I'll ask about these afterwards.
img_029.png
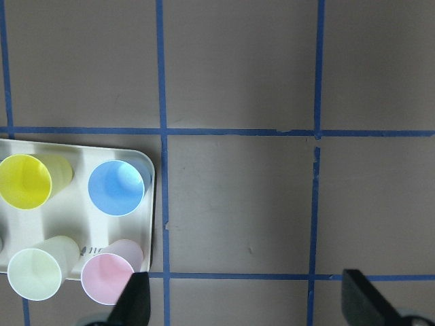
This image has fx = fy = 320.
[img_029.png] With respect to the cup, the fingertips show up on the right side of the frame.
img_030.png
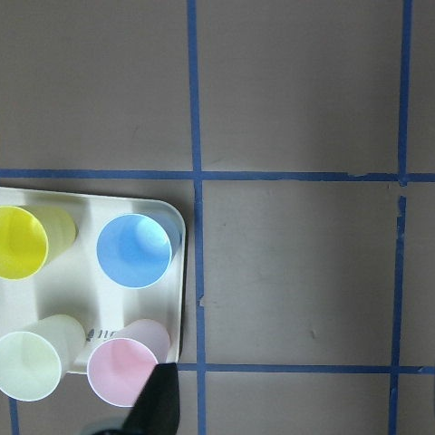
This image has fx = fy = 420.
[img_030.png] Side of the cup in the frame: left.
